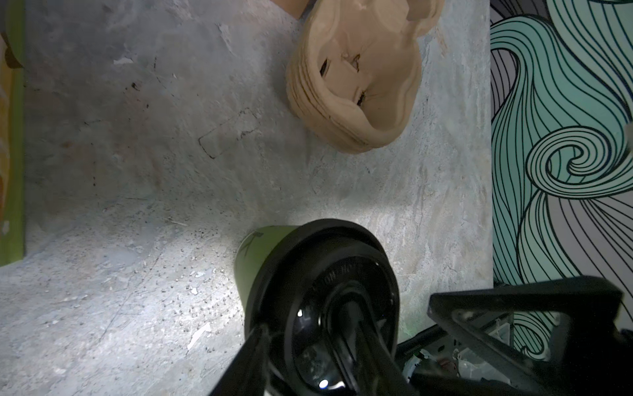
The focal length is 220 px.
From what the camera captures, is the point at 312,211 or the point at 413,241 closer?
the point at 312,211

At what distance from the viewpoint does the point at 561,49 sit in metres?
0.379

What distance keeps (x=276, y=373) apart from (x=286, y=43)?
25.2 centimetres

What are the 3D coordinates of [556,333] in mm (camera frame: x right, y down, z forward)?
(129, 65, 117)

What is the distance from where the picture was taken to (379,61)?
0.679ft

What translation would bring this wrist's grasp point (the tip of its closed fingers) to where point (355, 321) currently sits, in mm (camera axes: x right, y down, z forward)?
(18, -2, 0)

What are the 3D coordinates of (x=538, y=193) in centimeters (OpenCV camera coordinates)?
(41.6, -1.5, 40.8)

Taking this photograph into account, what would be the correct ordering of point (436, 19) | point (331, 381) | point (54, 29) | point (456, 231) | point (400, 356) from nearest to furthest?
point (331, 381), point (54, 29), point (436, 19), point (400, 356), point (456, 231)

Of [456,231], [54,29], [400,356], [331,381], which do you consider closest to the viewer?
[331,381]

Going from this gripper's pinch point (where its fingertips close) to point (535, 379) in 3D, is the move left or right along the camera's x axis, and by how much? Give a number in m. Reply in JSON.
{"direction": "right", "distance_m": 0.121}

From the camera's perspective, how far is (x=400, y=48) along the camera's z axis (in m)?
0.198

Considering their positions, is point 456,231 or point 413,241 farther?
point 456,231

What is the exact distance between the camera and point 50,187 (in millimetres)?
146

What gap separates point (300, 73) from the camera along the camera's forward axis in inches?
6.21

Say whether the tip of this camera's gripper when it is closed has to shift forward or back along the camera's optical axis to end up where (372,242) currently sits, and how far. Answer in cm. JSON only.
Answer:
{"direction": "forward", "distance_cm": 3.9}

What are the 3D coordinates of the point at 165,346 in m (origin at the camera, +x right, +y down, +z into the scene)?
(-0.117, 0.108, 0.177)

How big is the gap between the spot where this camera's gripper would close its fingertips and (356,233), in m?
0.054

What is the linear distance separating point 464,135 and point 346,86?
0.287 metres

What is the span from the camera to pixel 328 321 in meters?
0.099

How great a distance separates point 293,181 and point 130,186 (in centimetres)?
13.2

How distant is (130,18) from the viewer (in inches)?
6.46

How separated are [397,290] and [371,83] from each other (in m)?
0.183

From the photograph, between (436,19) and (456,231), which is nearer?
(436,19)

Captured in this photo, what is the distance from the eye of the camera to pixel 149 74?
0.170 meters

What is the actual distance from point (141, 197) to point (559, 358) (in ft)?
0.903

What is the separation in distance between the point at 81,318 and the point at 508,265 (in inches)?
24.63

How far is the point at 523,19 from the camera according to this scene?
1.357 feet
